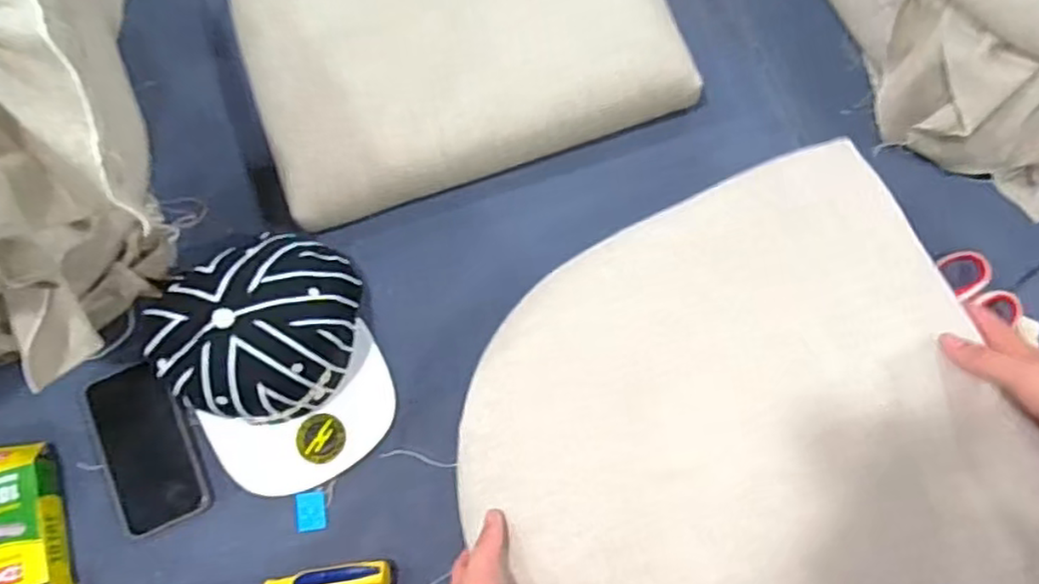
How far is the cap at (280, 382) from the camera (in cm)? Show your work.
Opposite edges: (209, 257), (360, 461)
Physical span across the view ≈ 23.6 cm
Apparent span = √((360 − 209)² + (461 − 257)²) = 254 px
Focal length ≈ 680 px
Depth = focal length × physical span ÷ apparent span = 680 × 23.6 ÷ 254 = 63.2 cm
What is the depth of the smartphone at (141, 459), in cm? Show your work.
Opposite edges: (125, 367), (176, 523)
Physical span across the view ≈ 15.7 cm
Apparent span = √((176 − 125)² + (523 − 367)²) = 164 px
Depth = focal length × physical span ÷ apparent span = 680 × 15.7 ÷ 164 = 65.1 cm
